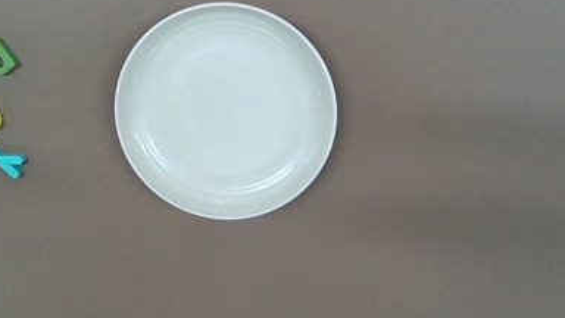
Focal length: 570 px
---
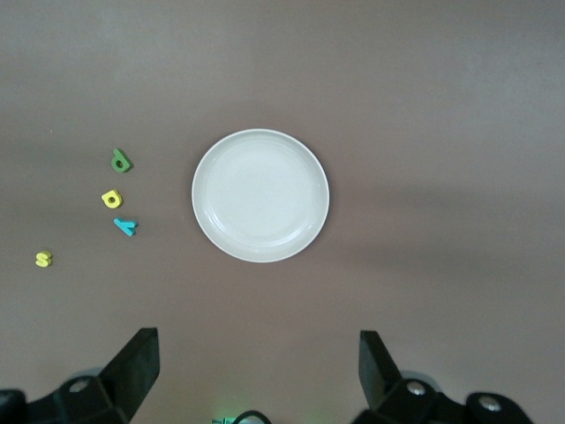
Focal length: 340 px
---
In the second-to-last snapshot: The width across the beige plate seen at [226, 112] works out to 0.199 metres.
